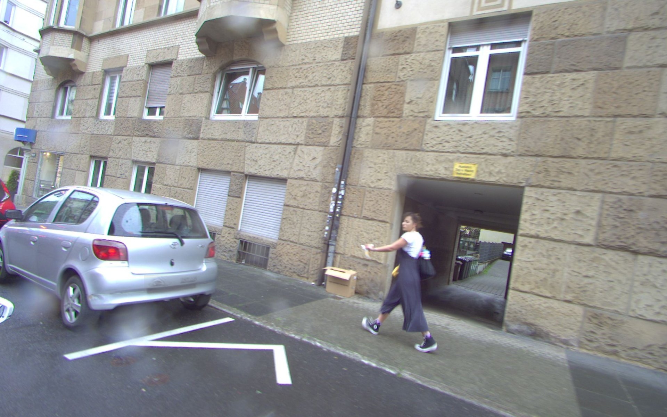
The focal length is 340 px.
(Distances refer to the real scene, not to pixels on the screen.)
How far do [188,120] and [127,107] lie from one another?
11.6 feet

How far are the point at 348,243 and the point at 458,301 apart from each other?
17.7 feet

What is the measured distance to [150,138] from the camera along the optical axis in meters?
10.9

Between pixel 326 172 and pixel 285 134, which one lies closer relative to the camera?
pixel 326 172

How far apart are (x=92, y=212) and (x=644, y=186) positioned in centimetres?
744

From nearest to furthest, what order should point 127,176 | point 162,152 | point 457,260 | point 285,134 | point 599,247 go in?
1. point 599,247
2. point 285,134
3. point 162,152
4. point 127,176
5. point 457,260

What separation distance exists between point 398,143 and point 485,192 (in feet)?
6.77

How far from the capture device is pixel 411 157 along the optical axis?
21.3 feet

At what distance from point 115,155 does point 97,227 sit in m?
10.1

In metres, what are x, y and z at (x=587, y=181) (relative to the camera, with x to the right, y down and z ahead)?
(3.75, -0.52, 5.10)

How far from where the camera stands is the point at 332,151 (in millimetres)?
7408

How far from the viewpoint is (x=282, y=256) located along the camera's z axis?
785cm

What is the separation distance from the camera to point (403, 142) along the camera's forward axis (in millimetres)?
6641

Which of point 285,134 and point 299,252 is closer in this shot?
point 299,252

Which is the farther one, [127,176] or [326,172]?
[127,176]

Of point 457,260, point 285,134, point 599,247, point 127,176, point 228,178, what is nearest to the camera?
point 599,247

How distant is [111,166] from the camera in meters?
12.0

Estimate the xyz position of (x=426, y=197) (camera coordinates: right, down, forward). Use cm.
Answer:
(262, -54, 980)

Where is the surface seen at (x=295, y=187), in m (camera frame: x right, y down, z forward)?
(-0.91, -0.67, 7.82)

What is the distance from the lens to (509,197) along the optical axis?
710 cm

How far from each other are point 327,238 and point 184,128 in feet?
19.6

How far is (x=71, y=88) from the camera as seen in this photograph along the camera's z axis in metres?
14.8

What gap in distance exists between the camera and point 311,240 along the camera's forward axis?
749 centimetres
